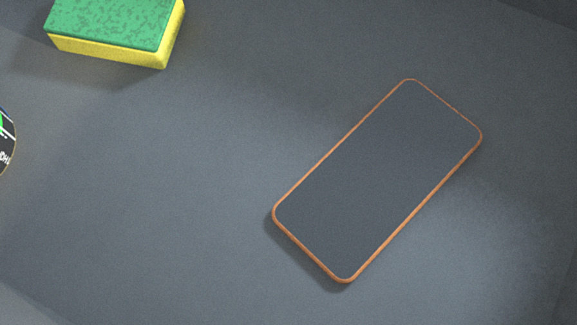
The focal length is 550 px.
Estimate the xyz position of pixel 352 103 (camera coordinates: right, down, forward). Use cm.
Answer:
(5.0, -4.6, 42.8)

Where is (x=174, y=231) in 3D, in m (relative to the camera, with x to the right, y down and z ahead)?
(-0.081, 0.049, 0.395)

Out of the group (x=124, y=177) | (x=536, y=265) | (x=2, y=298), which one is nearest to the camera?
(x=2, y=298)

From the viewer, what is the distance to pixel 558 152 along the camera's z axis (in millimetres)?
409

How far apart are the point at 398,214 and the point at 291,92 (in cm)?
12.7

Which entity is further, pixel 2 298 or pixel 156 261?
pixel 156 261

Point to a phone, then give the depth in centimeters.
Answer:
(375, 179), 39.6 centimeters

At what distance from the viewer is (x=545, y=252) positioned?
38.2 cm

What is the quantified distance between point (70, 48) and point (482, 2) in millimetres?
339

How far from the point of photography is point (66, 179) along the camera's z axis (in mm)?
412

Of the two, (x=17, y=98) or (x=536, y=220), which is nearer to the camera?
(x=536, y=220)

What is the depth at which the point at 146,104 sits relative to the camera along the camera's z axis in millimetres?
433

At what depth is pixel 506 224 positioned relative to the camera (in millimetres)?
390

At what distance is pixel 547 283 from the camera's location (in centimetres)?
37.5

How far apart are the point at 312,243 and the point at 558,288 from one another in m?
0.17

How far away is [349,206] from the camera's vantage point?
1.278 feet

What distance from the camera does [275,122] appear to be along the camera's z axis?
16.69 inches

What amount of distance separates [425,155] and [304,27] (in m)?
0.15
